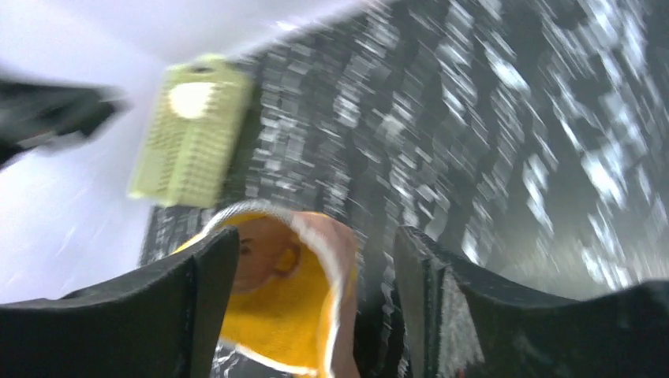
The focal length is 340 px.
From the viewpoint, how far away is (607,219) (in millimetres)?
276

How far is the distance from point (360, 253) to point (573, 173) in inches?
9.15

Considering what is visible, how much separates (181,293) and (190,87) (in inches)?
27.95

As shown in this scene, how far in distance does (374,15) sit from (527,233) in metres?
0.37

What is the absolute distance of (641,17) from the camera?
0.960 feet

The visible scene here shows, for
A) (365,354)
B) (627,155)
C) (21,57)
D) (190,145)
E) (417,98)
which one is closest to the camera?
(627,155)

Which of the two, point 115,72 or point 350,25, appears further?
point 115,72

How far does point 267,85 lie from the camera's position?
62.5 centimetres

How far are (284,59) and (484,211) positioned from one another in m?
0.44

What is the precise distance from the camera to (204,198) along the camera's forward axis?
2.128 ft

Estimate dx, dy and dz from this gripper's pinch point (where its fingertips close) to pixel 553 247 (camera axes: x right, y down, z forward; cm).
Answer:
(19.8, 3.1, 14.5)

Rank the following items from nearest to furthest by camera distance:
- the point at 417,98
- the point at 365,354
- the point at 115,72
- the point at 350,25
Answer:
the point at 365,354, the point at 417,98, the point at 350,25, the point at 115,72

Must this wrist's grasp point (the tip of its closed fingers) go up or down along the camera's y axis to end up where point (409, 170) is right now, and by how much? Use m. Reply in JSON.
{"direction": "up", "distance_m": 0.043}

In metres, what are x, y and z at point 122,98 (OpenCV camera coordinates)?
(-0.512, -0.229, 0.818)

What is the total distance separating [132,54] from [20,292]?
56.6 centimetres

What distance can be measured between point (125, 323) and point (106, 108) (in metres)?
0.47

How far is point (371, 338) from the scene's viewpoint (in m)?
0.38

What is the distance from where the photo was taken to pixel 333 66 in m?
0.53

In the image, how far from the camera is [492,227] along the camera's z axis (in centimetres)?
32.9

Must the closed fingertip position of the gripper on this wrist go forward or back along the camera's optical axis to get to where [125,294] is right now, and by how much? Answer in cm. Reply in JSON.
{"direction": "back", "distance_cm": 7.7}

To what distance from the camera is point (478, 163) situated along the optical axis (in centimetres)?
35.2

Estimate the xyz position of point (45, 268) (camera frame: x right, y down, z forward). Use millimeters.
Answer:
(-602, 157, 703)

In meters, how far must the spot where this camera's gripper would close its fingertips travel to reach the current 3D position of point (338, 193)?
0.31

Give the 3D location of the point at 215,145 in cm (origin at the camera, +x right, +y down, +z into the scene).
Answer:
(-22.4, -8.9, 64.2)

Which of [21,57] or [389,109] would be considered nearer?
[389,109]

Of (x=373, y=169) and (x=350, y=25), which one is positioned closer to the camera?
(x=373, y=169)

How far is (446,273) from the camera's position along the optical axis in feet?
0.29
